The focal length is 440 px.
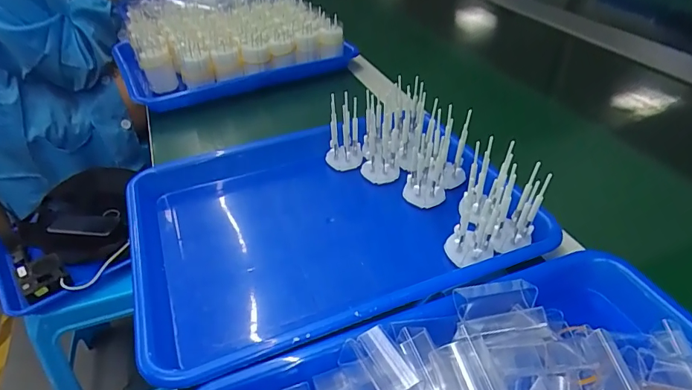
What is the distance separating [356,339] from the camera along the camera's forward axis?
277mm

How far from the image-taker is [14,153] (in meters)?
0.981

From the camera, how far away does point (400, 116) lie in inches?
17.91

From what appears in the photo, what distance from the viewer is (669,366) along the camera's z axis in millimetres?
257

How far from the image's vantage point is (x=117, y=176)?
1.021m

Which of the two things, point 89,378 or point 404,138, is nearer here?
point 404,138

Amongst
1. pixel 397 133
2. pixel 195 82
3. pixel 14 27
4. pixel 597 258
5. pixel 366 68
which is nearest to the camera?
pixel 597 258

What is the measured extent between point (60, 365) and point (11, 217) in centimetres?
52.5

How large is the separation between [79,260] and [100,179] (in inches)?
8.56

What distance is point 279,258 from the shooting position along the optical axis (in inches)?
14.84

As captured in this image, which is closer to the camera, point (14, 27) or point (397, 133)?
point (397, 133)

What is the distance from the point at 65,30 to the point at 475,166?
3.148 feet

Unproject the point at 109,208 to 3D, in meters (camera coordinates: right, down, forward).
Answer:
(-0.503, 0.028, 0.940)

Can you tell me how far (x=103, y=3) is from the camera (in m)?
0.940

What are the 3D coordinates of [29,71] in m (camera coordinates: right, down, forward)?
(-0.646, -0.253, 0.903)

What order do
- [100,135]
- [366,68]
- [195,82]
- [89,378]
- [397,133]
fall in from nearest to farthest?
1. [397,133]
2. [195,82]
3. [366,68]
4. [100,135]
5. [89,378]

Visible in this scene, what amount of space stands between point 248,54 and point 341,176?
0.981ft

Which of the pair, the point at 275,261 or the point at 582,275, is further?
the point at 275,261

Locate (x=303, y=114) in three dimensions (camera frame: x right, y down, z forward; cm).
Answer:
(-6.3, -12.0, 66.5)

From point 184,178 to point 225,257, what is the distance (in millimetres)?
111

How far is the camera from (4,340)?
48.41 inches

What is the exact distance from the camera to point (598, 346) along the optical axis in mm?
258
